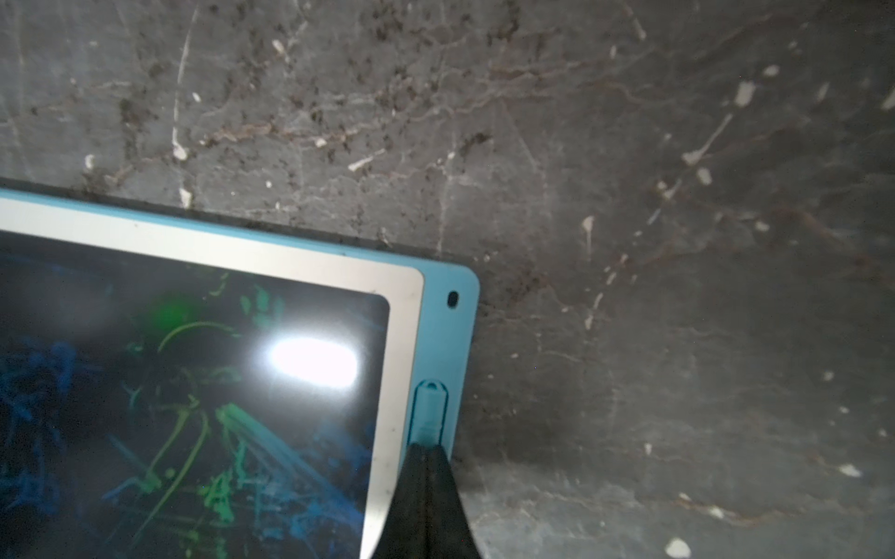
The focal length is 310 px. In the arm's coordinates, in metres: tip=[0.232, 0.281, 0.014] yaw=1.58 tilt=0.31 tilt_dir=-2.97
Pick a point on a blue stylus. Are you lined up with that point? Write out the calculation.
Blue stylus: at (429, 408)
Going straight down, the gripper lands at: (438, 446)
Error right in the picture ~ -0.003 m
Error up in the picture ~ 0.015 m
Picture right, in the arm's axes = (cos(yaw), sin(yaw)) = (cos(1.58), sin(1.58)) = (-0.009, 1.000)
Picture up, in the arm's axes = (-sin(yaw), cos(yaw)) = (-1.000, -0.009)
Move = error right * picture right + error up * picture up = -0.003 * (-0.009, 1.000) + 0.015 * (-1.000, -0.009) = (-0.015, -0.003) m
Goal = tip + move = (0.232, 0.281) + (-0.015, -0.003) = (0.217, 0.278) m
Length of the move = sqrt((-0.015)**2 + (-0.003)**2) = 0.015 m
Lined up (within 0.02 m)? 0.015 < 0.02, so yes
